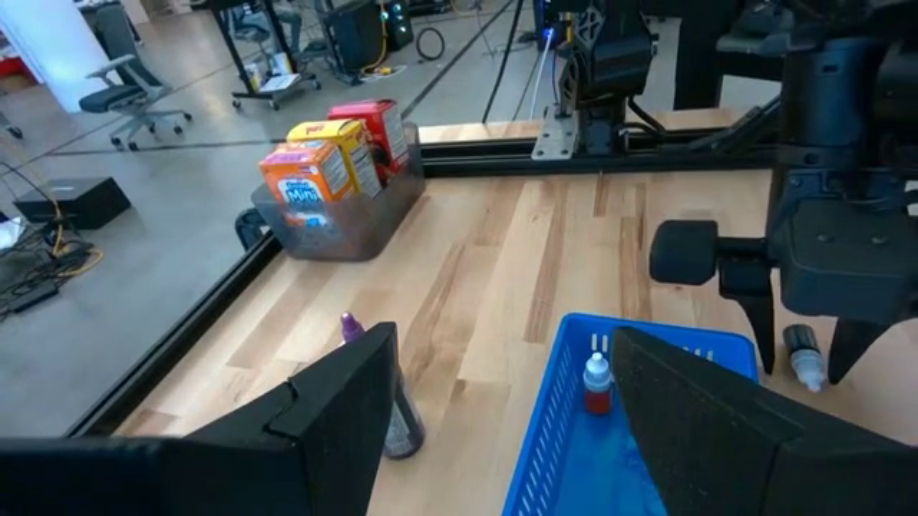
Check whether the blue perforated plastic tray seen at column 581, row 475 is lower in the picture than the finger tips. yes
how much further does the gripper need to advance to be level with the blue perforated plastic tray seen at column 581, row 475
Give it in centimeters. 12.6
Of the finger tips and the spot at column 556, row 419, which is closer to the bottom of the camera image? the spot at column 556, row 419
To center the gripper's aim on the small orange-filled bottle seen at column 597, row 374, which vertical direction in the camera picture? down
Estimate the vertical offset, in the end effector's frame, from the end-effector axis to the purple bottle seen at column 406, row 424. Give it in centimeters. 14.6 down
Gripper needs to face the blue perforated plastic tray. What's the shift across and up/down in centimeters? 6.2 to the right / 16.4 down
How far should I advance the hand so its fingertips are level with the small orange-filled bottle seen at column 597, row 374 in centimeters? 15.5
